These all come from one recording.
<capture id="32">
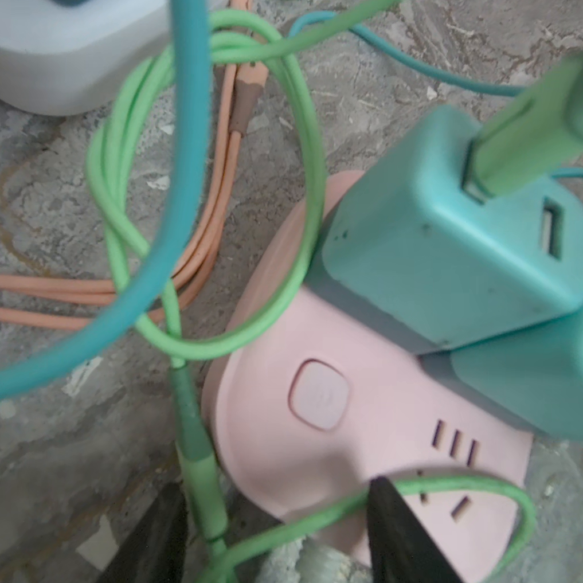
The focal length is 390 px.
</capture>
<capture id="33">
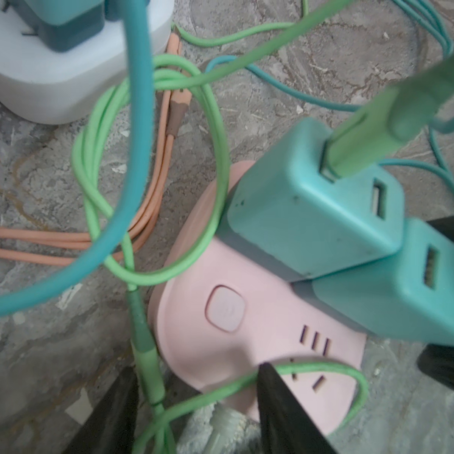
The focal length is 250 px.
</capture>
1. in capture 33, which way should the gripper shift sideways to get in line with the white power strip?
Left.
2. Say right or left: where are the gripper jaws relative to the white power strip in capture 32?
Right.
